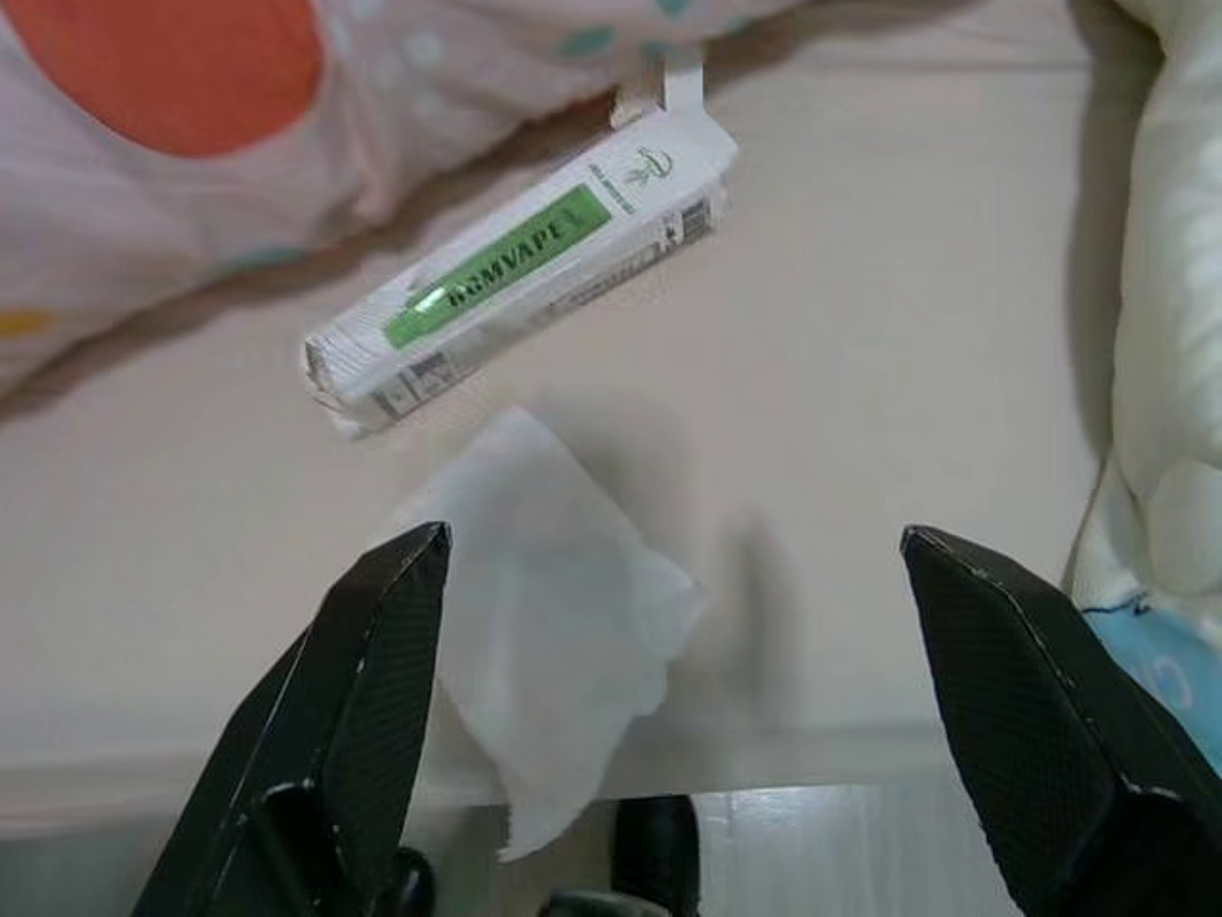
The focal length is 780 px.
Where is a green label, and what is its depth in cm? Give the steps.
Position in the image: (526, 270)
Edge pixels: (387, 339), (598, 201)
Size in the image = √((598 - 387)² + (339 - 201)²) = 252 px
True size ≈ 7.3 cm
Depth = focal length · true size / size in the image = 780 · 7.3 / 252 = 22.6 cm
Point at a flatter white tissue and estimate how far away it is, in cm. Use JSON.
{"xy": [545, 610], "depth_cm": 20.9}
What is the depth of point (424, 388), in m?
0.230
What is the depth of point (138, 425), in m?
0.233
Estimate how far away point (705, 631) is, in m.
0.206
